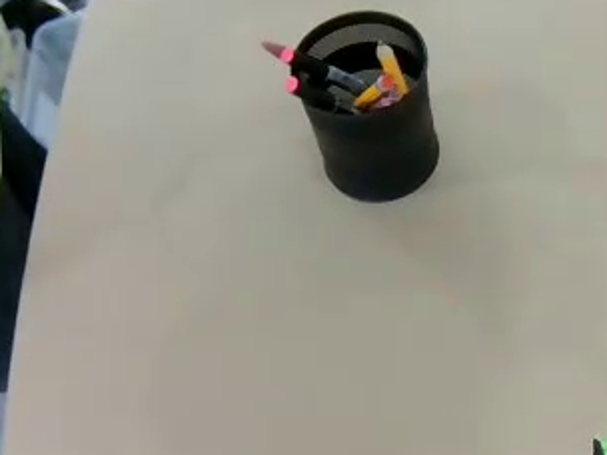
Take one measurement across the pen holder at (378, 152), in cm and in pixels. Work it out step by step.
Physical size: about 12.5 cm
Edge pixels: (356, 12), (381, 200)
Apparent size = sqrt((381 - 356)^2 + (200 - 12)^2) = 190 px
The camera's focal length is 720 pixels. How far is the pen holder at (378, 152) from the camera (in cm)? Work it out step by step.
Distance = focal length * physical size / apparent size = 720 * 12.5 / 190 = 47.4 cm
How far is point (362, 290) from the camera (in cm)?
46.9
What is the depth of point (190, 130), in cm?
54.3
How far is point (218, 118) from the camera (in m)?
0.543
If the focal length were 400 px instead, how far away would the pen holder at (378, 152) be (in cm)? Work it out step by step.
Distance = focal length * physical size / apparent size = 400 * 12.5 / 190 = 26.3 cm
